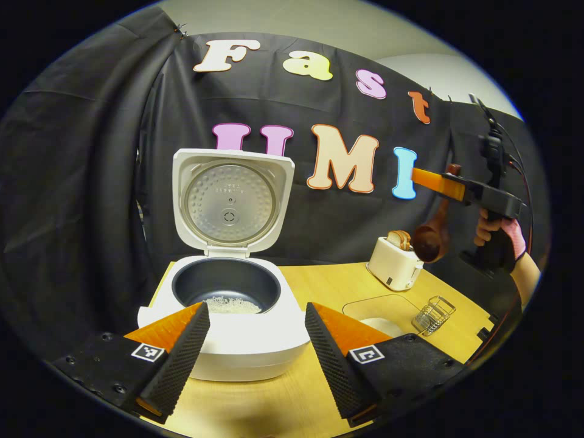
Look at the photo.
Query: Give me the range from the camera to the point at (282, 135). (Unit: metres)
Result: 0.723
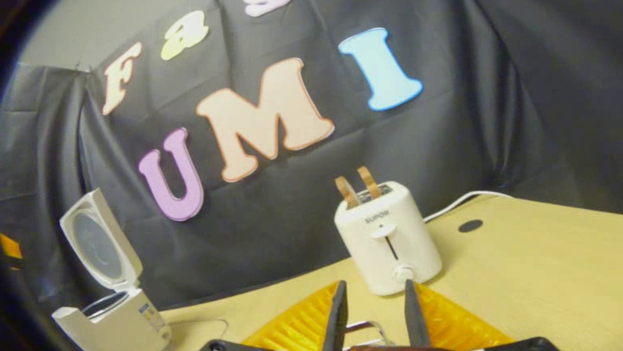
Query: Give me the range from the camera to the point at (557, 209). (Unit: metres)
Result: 0.311
